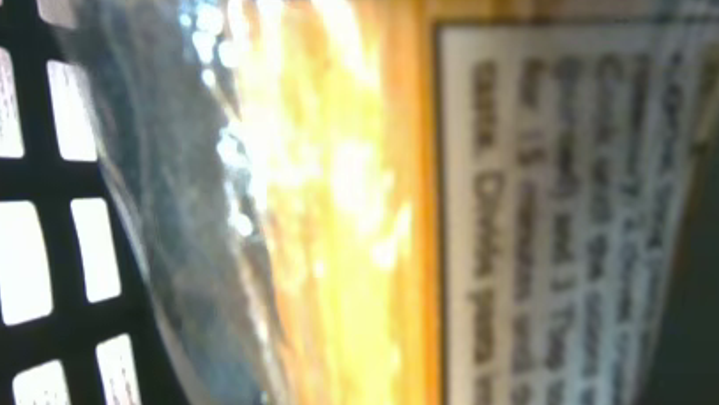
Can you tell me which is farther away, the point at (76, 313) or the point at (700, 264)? The point at (700, 264).
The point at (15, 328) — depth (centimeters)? 13.5 centimeters.
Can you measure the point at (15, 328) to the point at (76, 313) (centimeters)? 1.5 centimeters.
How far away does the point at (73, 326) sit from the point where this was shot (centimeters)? 14.8 centimeters.
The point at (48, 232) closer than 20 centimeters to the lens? Yes.
